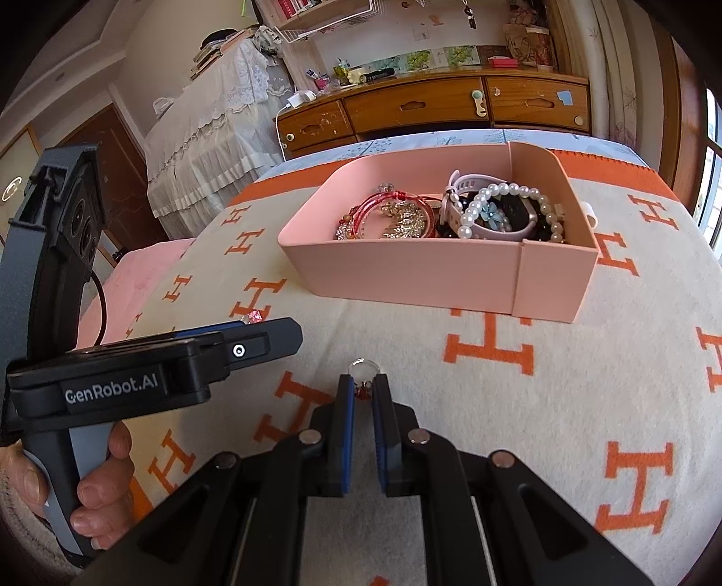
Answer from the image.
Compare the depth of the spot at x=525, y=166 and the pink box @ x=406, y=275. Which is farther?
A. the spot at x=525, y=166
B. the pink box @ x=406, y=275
A. the spot at x=525, y=166
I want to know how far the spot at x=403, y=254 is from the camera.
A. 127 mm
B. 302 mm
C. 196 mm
A. 127 mm
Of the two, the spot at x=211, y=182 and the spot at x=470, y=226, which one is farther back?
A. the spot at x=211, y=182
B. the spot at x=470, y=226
A. the spot at x=211, y=182
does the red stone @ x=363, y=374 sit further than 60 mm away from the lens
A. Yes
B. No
A. Yes
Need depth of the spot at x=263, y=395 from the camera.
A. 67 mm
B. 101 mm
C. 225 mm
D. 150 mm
D. 150 mm
